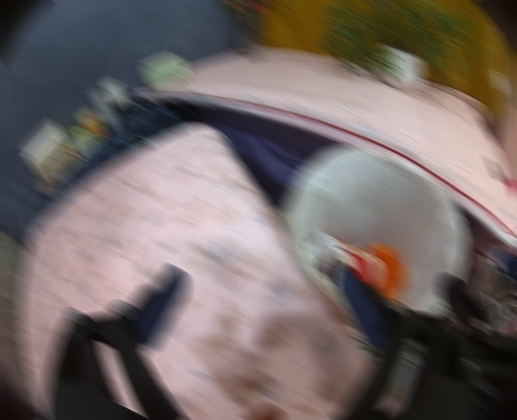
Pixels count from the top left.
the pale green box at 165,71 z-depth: 0.642 m
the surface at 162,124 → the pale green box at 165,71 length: 0.286 m
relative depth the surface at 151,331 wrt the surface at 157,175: -0.261 m
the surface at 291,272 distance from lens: 0.192 m
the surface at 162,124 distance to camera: 0.638 m
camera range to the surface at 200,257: 0.218 m
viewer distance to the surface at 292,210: 0.220 m
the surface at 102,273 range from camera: 0.214 m
